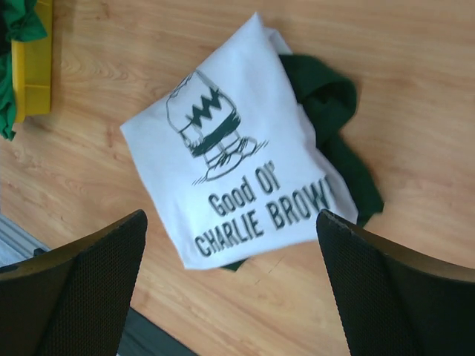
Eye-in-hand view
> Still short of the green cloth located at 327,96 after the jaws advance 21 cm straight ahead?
no
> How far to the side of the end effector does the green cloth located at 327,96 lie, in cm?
9.1 to the right
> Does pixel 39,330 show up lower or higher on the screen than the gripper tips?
lower
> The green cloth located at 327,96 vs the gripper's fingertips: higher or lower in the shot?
higher
